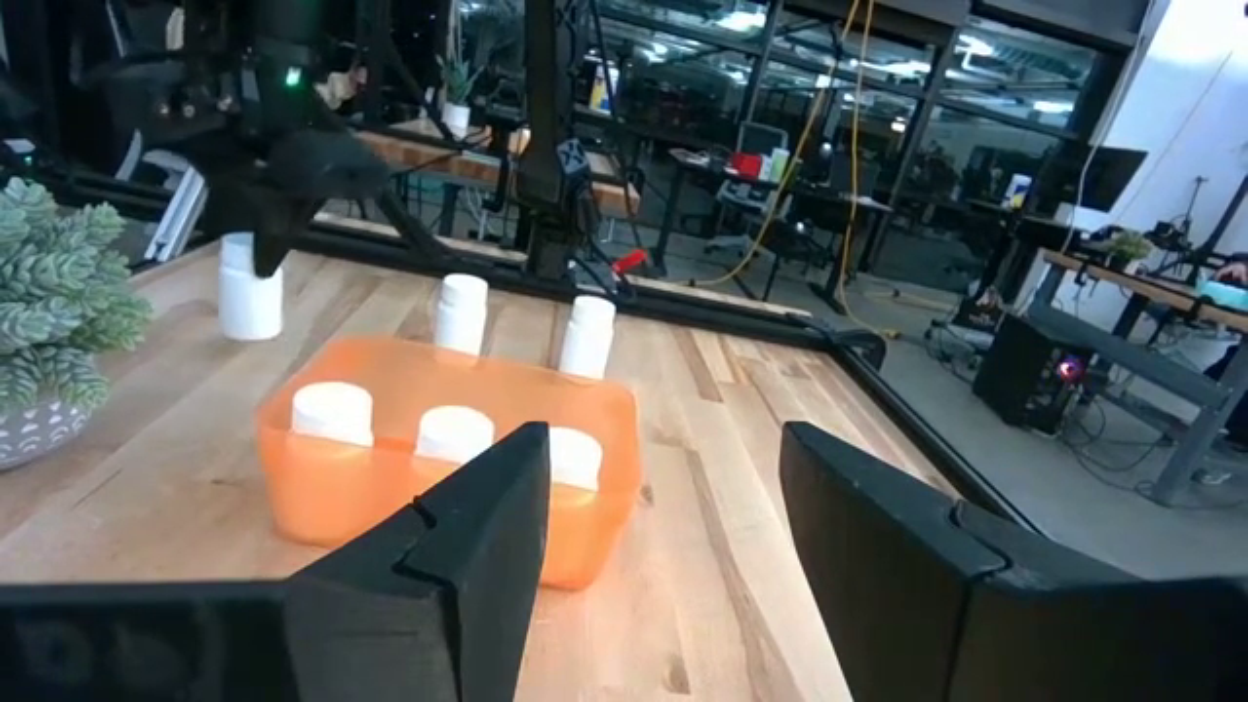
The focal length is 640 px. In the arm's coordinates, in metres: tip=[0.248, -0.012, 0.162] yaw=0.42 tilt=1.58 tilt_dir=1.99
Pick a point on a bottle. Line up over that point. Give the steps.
Bottle: pixel (591, 324)
Spot straight below the gripper: below the picture
Offset right in the picture ≈ -0.014 m
Offset up in the picture ≈ 0.419 m
Picture right, in the arm's axes = (cos(yaw), sin(yaw)) = (cos(0.42), sin(0.42)) = (0.913, 0.408)
Picture up, in the arm's axes = (-sin(yaw), cos(yaw)) = (-0.408, 0.913)
Move = offset right × picture right + offset up × picture up = -0.014 × (0.913, 0.408) + 0.419 × (-0.408, 0.913) = (-0.184, 0.377) m
Target = tip + move = (0.248, -0.012) + (-0.184, 0.377) = (0.064, 0.365) m
Length of the move = √((-0.184)² + 0.377²) = 0.420 m
Lined up already (within 0.02 m)? 0.420 ≥ 0.02, so no
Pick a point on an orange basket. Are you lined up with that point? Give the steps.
Orange basket: pixel (340, 484)
Spot straight below the gripper: below the picture
Offset right in the picture ≈ -0.119 m
Offset up in the picture ≈ 0.158 m
Picture right, in the arm's axes = (cos(yaw), sin(yaw)) = (cos(0.42), sin(0.42)) = (0.913, 0.408)
Picture up, in the arm's axes = (-sin(yaw), cos(yaw)) = (-0.408, 0.913)
Move = offset right × picture right + offset up × picture up = -0.119 × (0.913, 0.408) + 0.158 × (-0.408, 0.913) = (-0.173, 0.096) m
Target = tip + move = (0.248, -0.012) + (-0.173, 0.096) = (0.075, 0.084) m
Length of the move = √((-0.173)² + 0.096²) = 0.198 m
Lined up (within 0.02 m)? 0.198 ≥ 0.02, so no
